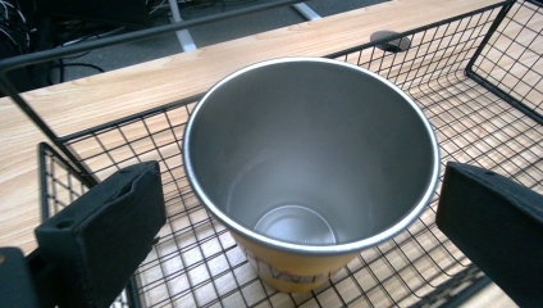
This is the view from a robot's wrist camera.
- Tell which is farther away: the point at (81, 31) or the point at (494, 82).
- the point at (81, 31)
- Check whether the distance from the camera to the point at (520, 294) exceeds 42 mm. Answer yes or no.
- yes
- I wonder if the point at (378, 149) is further away from the camera than the point at (457, 198). Answer yes or no.
- yes
- If I'm looking through this camera, how far away is the point at (291, 234)? Give it in millimetres.
- 186 mm
- Estimate how far from the lens the point at (278, 77) is. Give it in millimetres.
- 125 mm
- Tell me how far it is between the point at (81, 31) and the point at (457, 198). Give it in millimetres.
- 1990 mm
- Measure the straight-line distance from the point at (520, 294) to the point at (494, 82). Give it in millimetres.
- 309 mm
- Please compute the straight-line distance between the point at (378, 149) and the point at (291, 234). Give it in millimetres.
- 89 mm
